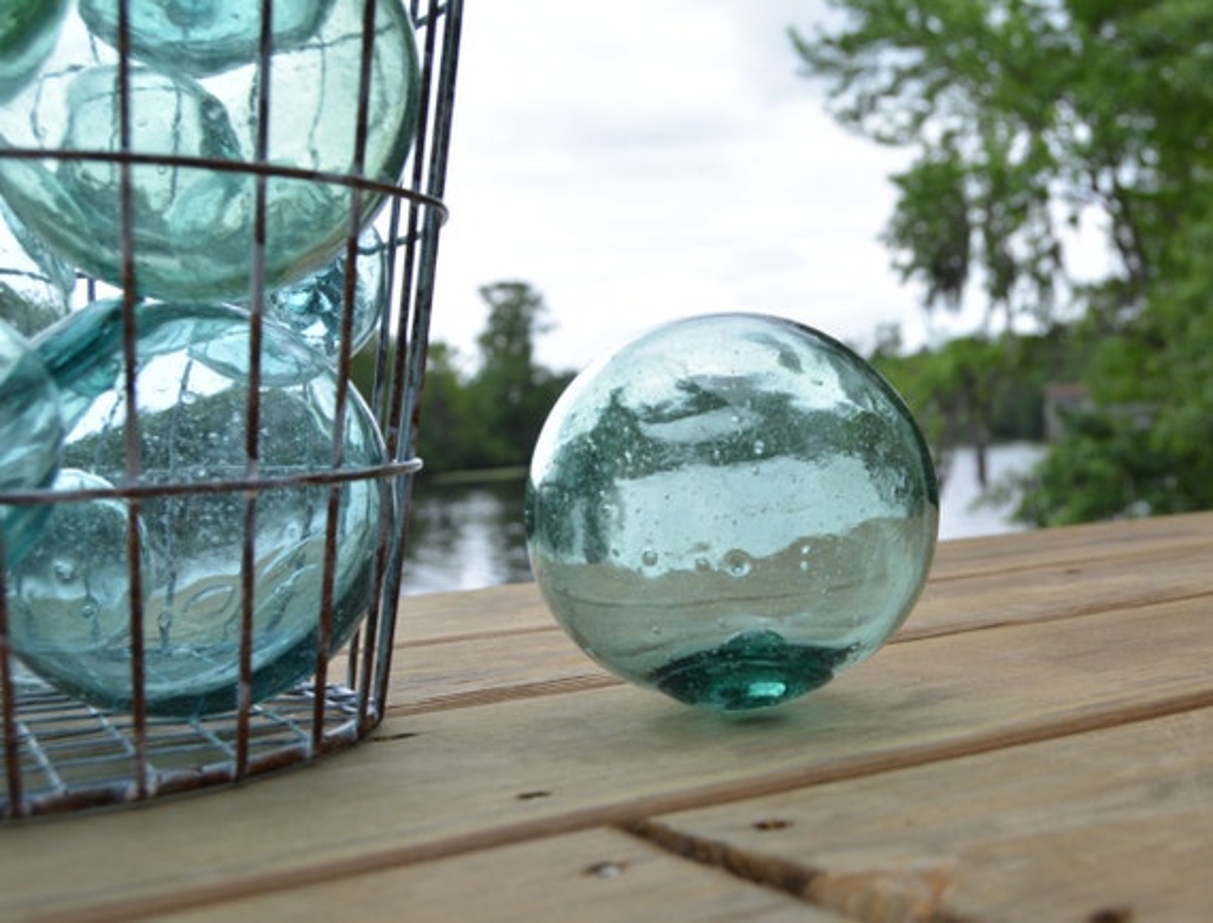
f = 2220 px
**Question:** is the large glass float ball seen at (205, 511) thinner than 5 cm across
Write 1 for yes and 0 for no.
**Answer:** 0

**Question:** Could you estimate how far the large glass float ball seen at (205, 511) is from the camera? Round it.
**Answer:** About 65 cm.

